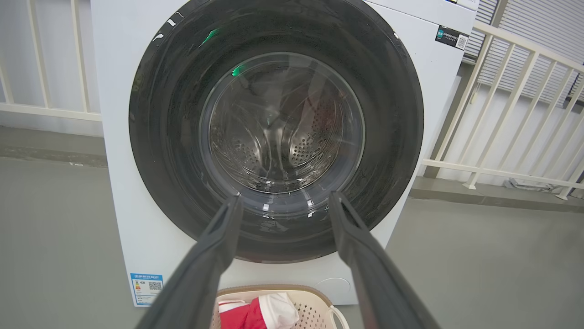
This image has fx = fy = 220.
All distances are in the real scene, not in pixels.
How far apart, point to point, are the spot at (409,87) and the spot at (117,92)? ~16.3 inches
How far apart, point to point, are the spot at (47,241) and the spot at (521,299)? ~55.8 inches
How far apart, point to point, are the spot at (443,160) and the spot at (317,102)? ~42.4 inches
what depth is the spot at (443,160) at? ~45.2 inches
